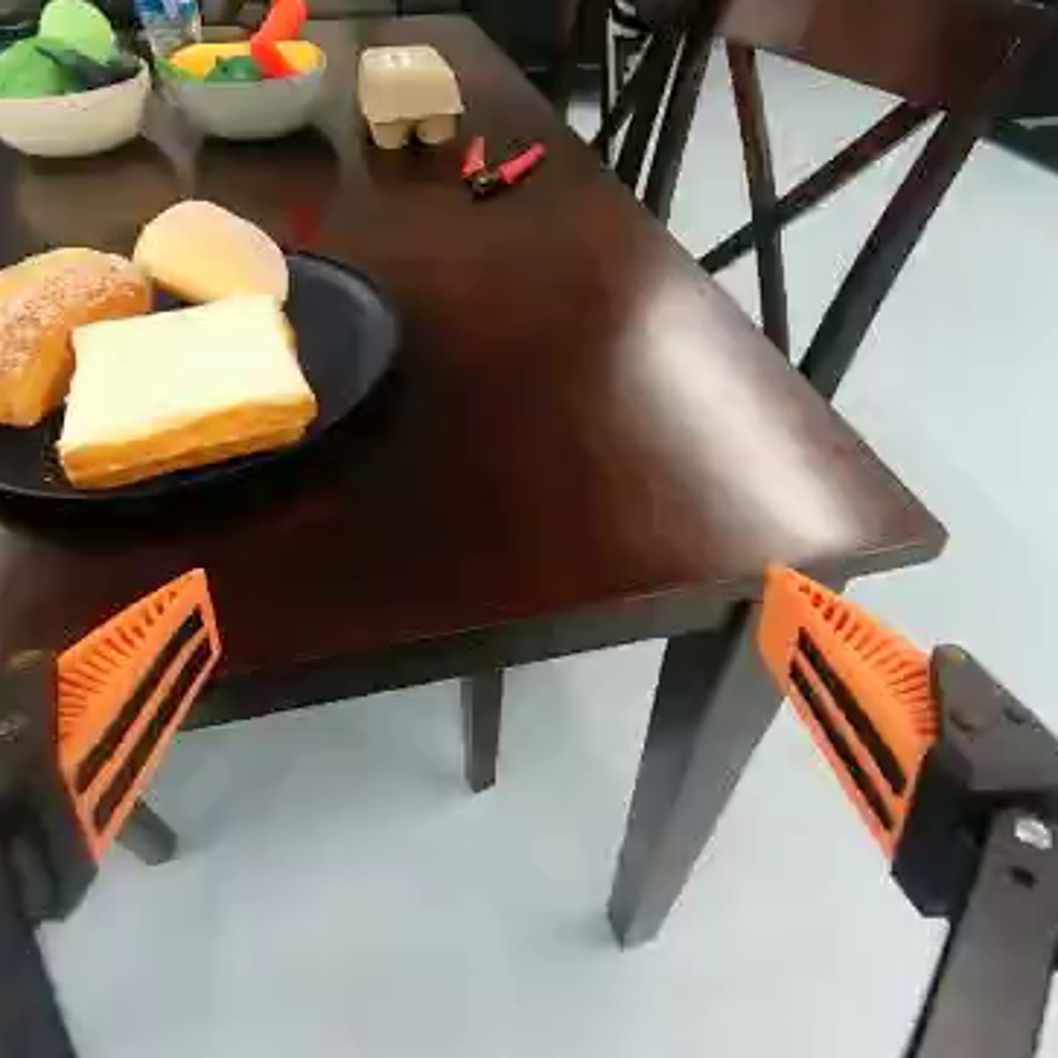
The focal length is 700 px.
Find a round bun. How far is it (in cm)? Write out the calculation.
Pixel: (214, 249)
Endpoints: (135, 247), (283, 256)
Size in pixels = sqrt((283 - 135)^2 + (256 - 247)^2) = 148 px
Actual size: about 9.3 cm
Depth = focal length * actual size / size in pixels = 700 * 9.3 / 148 = 44.0 cm
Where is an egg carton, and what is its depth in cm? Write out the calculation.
Pixel: (409, 94)
Endpoints: (356, 102), (458, 89)
Size in pixels = sqrt((458 - 356)^2 + (102 - 89)^2) = 103 px
Actual size: about 10.0 cm
Depth = focal length * actual size / size in pixels = 700 * 10.0 / 103 = 68.0 cm
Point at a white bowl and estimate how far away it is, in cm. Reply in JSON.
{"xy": [59, 120], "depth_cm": 65.1}
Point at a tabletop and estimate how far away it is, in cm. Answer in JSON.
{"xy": [549, 421], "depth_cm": 38.5}
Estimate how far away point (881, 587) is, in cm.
117.9
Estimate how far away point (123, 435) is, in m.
0.314
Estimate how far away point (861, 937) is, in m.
0.793
